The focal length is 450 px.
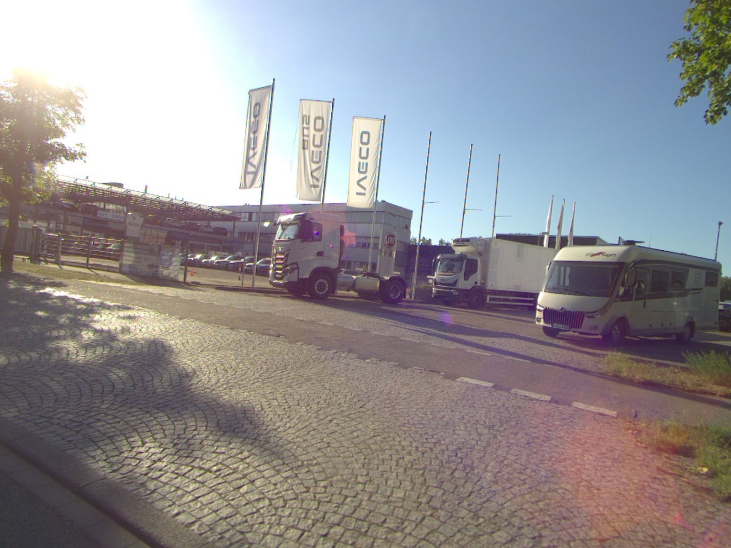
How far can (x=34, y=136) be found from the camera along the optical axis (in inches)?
769

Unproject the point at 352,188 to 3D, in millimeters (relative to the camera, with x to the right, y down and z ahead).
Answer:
(-664, -4264, 23514)

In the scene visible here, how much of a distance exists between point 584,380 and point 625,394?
27.0 inches

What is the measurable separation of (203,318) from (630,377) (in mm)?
8318

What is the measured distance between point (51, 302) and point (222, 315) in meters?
3.76

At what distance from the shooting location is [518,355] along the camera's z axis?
9.07 m

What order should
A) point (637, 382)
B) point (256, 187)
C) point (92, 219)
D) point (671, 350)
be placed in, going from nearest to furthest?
point (637, 382) < point (671, 350) < point (256, 187) < point (92, 219)

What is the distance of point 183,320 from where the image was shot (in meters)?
9.43

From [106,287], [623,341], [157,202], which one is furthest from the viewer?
[157,202]

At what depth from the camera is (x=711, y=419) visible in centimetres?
527

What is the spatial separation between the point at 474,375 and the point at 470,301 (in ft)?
55.5

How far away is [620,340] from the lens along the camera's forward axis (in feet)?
38.9

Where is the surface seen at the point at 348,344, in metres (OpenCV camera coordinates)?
(-0.32, 1.25, 8.32)

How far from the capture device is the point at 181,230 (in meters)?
68.2

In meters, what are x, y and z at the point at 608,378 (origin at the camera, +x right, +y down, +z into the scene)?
(4.08, 1.68, 7.42)

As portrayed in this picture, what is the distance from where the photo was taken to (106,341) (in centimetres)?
676

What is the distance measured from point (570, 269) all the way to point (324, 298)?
9339 mm

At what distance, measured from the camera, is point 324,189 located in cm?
2158

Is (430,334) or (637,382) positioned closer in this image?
(637,382)

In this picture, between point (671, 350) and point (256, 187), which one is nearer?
point (671, 350)

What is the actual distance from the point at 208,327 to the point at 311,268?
958cm

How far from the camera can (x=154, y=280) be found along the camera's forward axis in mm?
20387

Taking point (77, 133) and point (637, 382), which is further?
point (77, 133)
